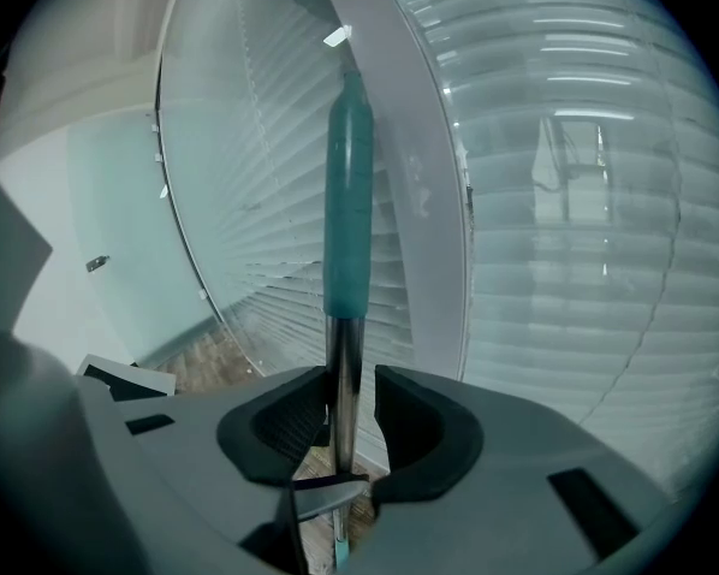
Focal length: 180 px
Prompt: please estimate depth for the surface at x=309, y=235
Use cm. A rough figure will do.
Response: About 19 cm.

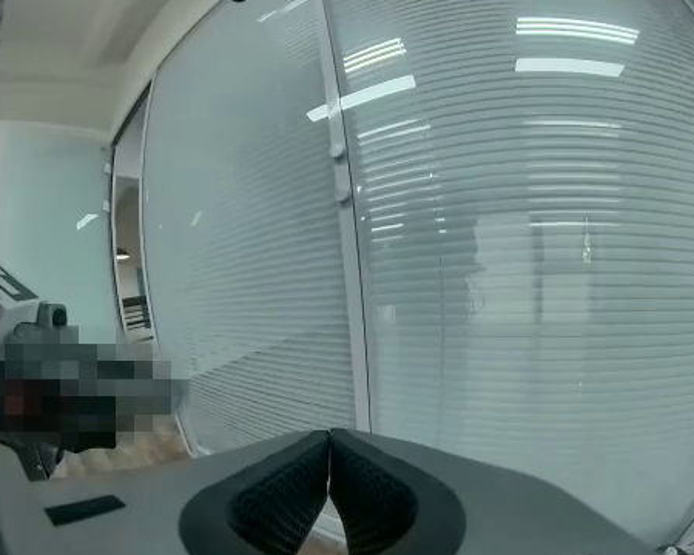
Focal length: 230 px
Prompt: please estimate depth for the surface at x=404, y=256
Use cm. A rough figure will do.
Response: About 44 cm.

